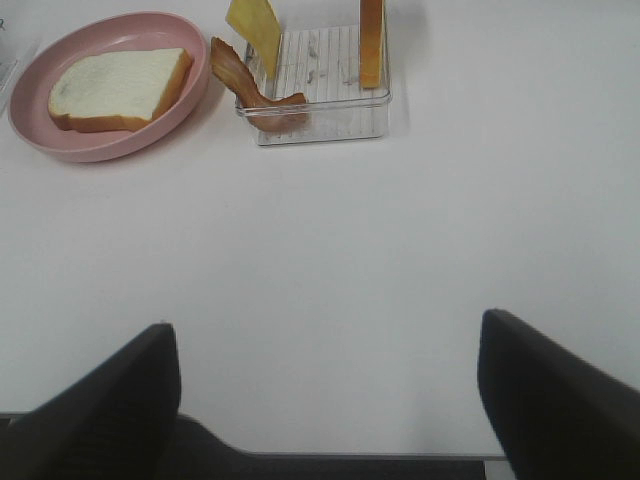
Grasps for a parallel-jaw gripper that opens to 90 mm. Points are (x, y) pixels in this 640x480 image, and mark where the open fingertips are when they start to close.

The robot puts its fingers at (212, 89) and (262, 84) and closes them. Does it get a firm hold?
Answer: Yes

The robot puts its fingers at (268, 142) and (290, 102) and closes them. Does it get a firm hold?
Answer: Yes

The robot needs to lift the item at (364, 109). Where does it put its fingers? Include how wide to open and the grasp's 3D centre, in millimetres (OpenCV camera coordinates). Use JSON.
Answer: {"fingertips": [[281, 99], [303, 145]], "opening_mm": 64, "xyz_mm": [-25, -89, 444]}

